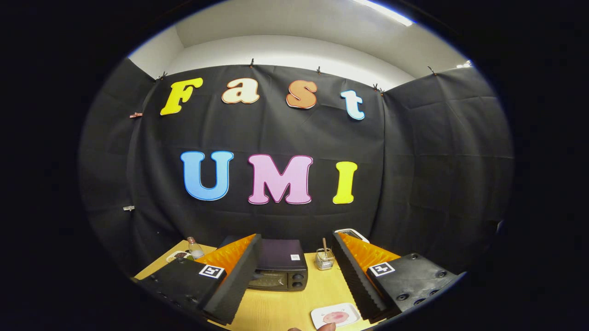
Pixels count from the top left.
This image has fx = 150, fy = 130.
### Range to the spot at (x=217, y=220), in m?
0.715 metres.

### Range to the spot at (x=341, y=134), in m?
0.856 metres.

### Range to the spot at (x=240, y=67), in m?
0.708 metres.

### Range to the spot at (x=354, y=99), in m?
0.871 metres.

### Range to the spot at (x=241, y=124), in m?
0.736 metres.

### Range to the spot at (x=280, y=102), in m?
0.774 metres.

